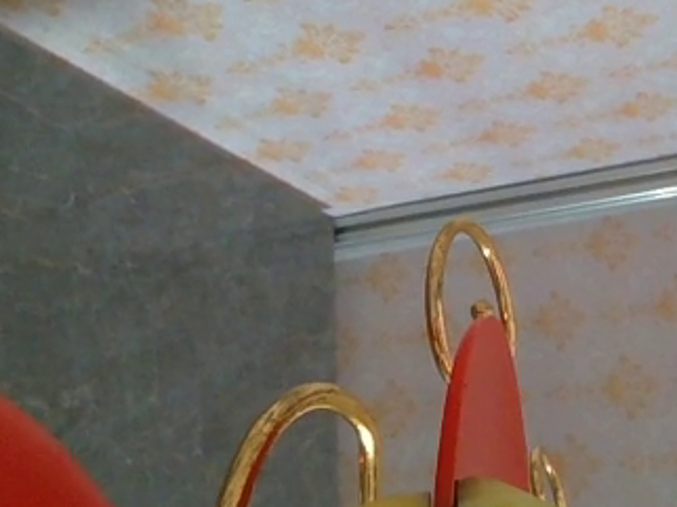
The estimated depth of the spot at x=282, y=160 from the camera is 77.4 centimetres.
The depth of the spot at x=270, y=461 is 73.0 centimetres.
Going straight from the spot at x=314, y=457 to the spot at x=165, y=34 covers 42.3 centimetres.
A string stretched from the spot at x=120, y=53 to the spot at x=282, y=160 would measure 22.6 centimetres.
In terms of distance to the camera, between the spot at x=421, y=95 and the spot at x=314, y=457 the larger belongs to the spot at x=314, y=457.
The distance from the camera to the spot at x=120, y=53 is 57.6 centimetres.
